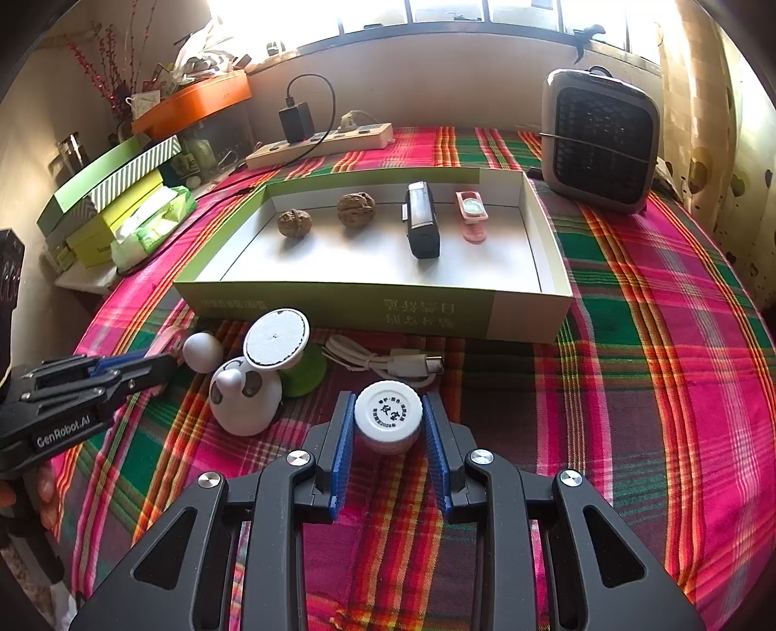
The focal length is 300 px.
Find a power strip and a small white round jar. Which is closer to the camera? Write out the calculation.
Power strip: at (347, 142), depth ≈ 38.6 cm
Small white round jar: at (388, 418), depth ≈ 11.1 cm
Comparison: 11.1 < 38.6
Answer: small white round jar
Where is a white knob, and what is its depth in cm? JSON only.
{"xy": [202, 352], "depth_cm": 14.9}
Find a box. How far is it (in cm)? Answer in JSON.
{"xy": [340, 306], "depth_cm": 14.9}
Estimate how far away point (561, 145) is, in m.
0.198
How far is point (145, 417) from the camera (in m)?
0.146
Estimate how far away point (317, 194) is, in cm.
25.7
